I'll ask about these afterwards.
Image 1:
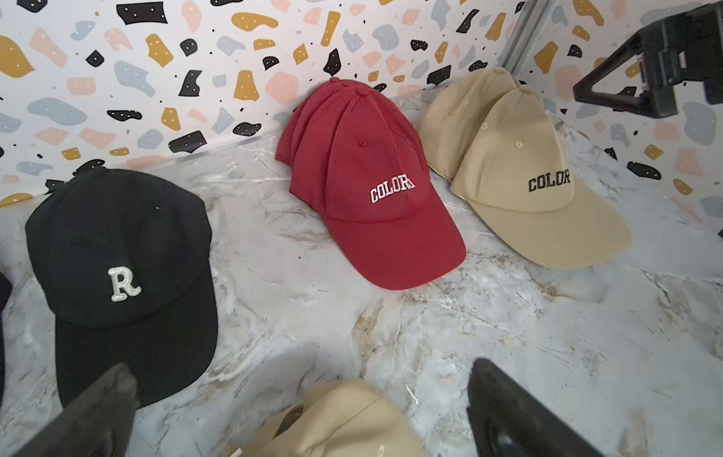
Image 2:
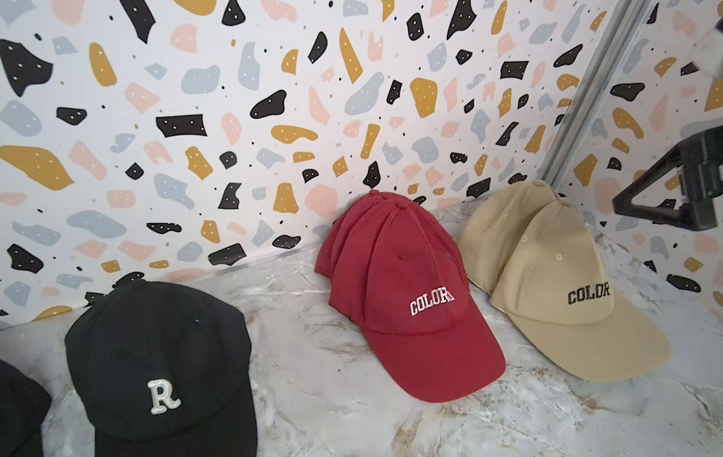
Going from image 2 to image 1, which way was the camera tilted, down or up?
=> down
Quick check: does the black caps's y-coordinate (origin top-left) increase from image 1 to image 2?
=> yes
